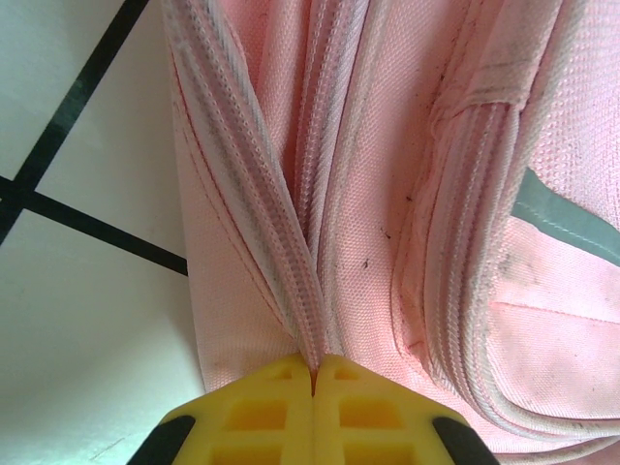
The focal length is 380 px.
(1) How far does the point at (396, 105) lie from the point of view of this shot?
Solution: From the lens, the point at (396, 105) is about 10.7 centimeters away.
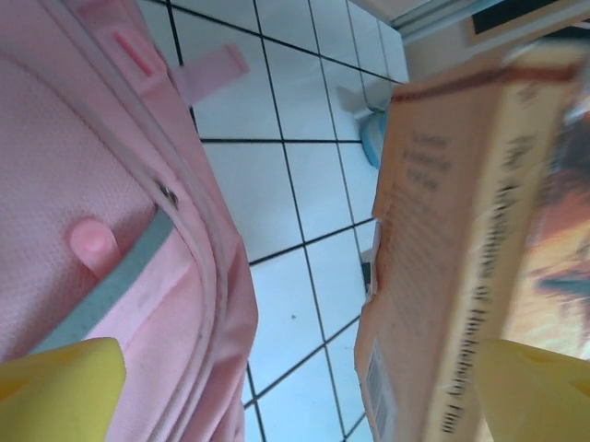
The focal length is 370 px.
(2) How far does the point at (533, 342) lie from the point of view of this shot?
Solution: From the lens, the point at (533, 342) is about 11.9 centimeters away.
